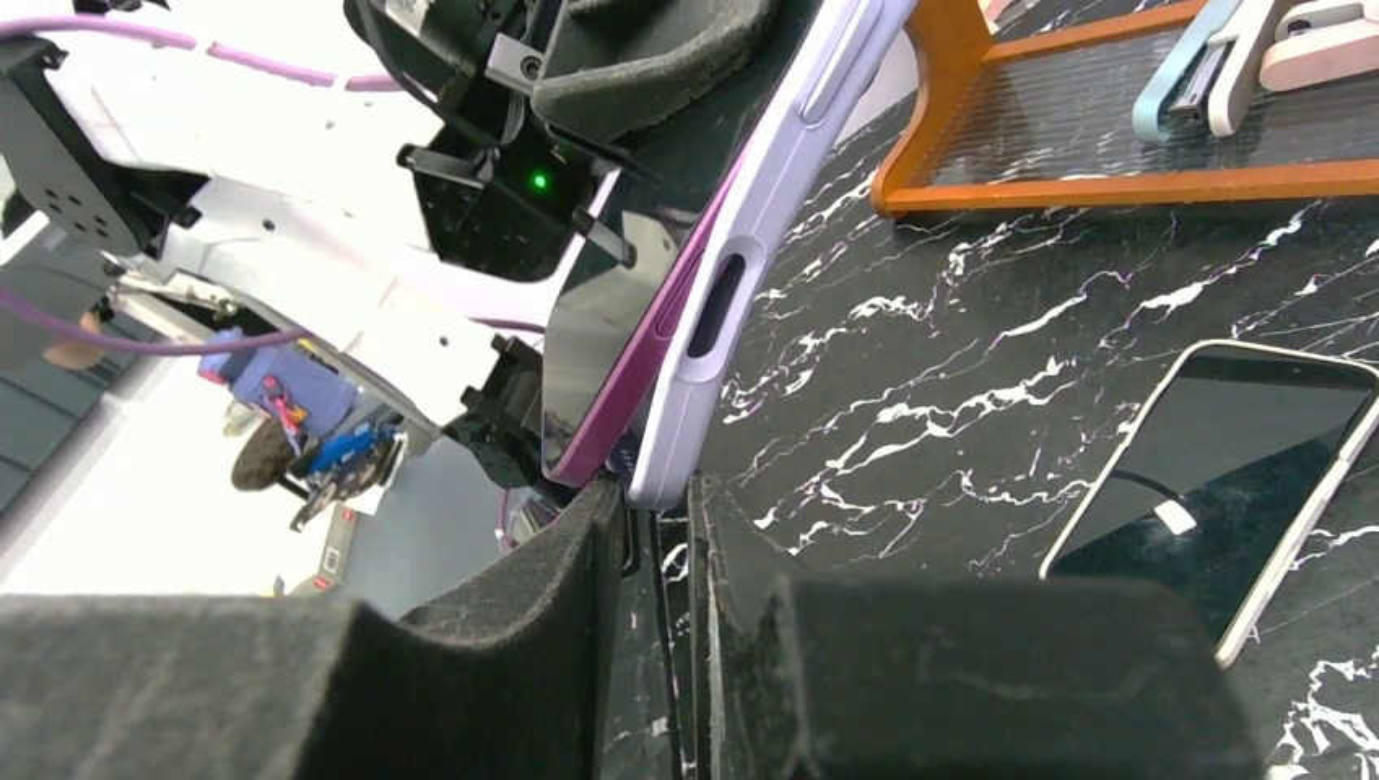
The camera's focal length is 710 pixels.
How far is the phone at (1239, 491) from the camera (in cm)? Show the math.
Actual span ≈ 8.4 cm
Opposite edges: (1131, 426), (1308, 533)
Span in the image = √((1308 − 1131)² + (533 − 426)²) = 207 px
Depth = focal length × actual span ÷ span in the image = 710 × 8.4 ÷ 207 = 28.8 cm
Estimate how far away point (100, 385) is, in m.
2.14
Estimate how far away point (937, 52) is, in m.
0.54
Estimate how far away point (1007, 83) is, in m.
0.55
